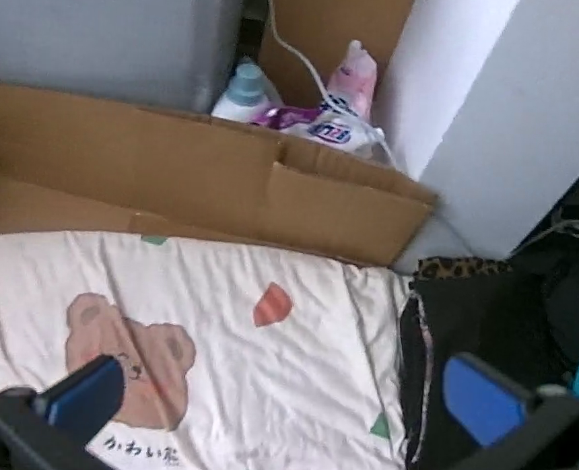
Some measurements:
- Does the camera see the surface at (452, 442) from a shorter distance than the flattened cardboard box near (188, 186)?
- Yes.
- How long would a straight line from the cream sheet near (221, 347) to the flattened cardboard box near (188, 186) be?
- 0.236m.
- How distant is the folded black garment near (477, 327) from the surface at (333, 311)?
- 0.211m.
